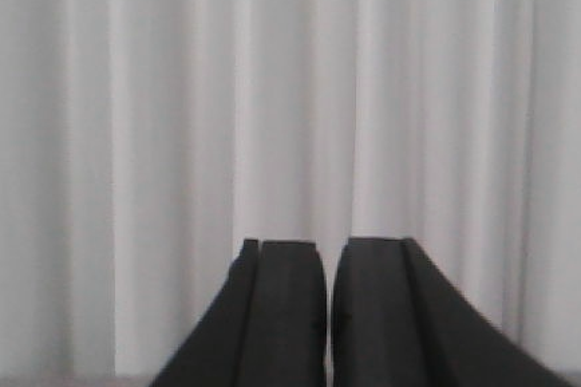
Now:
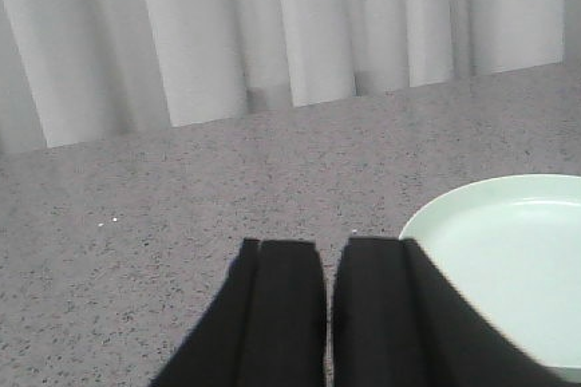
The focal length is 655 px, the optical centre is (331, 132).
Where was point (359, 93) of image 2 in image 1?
hidden
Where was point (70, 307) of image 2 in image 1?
out of view
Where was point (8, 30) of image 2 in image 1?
[110, 270]
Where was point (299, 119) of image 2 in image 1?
out of view
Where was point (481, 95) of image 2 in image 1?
out of view
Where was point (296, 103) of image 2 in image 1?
hidden
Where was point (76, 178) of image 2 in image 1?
out of view
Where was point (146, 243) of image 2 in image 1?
out of view
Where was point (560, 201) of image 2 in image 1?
out of view
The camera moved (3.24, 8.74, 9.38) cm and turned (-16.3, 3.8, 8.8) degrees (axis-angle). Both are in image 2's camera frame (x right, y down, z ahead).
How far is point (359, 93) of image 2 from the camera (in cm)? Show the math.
Match in image 1: hidden, so can't triangulate
Depth by eye ≈ 75.3 cm
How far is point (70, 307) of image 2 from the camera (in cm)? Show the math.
Match in image 1: out of view, so can't triangulate
Depth by eye ≈ 44.2 cm
